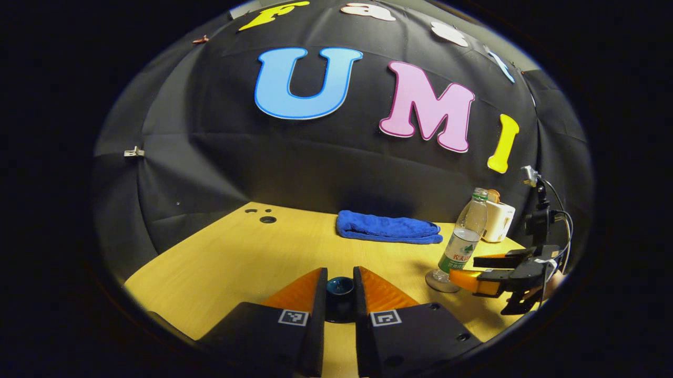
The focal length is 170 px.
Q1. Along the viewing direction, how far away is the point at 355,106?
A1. It's roughly 456 mm from the lens.

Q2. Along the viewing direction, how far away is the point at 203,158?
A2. It's roughly 490 mm from the lens.

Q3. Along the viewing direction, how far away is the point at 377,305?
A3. It's roughly 72 mm from the lens.

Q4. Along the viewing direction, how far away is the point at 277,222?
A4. It's roughly 531 mm from the lens.

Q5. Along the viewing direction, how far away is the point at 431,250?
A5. It's roughly 423 mm from the lens.

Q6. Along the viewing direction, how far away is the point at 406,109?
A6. It's roughly 449 mm from the lens.

